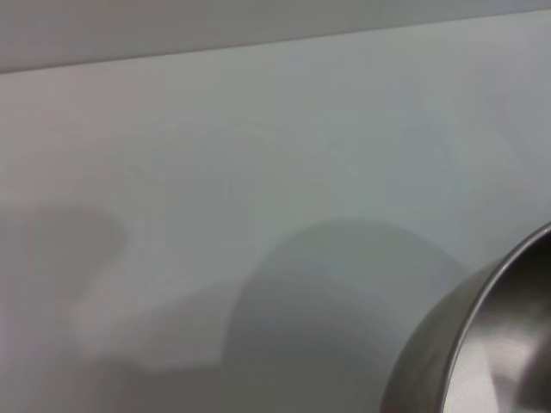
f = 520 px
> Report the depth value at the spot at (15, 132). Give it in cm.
31.9 cm
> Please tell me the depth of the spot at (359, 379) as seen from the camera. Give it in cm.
28.2 cm
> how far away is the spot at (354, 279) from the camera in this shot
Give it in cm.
30.9 cm
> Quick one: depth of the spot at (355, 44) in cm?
40.5 cm
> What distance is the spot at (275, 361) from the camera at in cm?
28.1 cm
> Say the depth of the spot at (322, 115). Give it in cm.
36.6 cm
